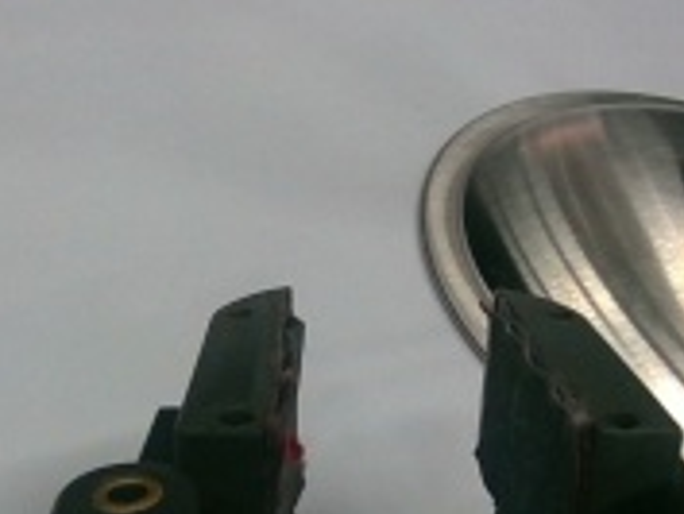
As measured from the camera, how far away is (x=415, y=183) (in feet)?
0.68

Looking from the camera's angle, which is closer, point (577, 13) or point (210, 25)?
point (210, 25)

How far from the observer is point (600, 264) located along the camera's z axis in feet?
0.61

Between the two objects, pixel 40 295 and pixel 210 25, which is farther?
pixel 210 25

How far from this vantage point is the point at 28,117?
0.658 ft

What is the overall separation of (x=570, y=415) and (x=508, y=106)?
0.17m

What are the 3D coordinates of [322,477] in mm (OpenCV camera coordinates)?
(-3, 37, 139)

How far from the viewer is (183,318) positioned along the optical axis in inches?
6.32

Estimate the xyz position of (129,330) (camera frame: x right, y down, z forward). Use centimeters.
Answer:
(-4.0, 1.4, 15.6)

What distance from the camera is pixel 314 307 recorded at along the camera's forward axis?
0.17 m

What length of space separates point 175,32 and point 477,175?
0.10 meters

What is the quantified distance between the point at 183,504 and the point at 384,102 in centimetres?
17.6

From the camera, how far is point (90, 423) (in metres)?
0.14

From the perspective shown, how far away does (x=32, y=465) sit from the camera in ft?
0.43

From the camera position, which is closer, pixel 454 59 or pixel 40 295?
pixel 40 295

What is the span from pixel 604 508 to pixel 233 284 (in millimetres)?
107

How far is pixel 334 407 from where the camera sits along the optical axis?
0.494ft

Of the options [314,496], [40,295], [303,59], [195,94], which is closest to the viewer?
[314,496]

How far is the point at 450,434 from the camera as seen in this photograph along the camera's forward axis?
0.15m

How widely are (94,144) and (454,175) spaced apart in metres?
0.08

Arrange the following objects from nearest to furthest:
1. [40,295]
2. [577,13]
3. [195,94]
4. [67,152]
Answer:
[40,295], [67,152], [195,94], [577,13]

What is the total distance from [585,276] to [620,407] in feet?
0.36

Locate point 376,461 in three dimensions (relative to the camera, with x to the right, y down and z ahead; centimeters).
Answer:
(0.6, 3.6, 14.3)
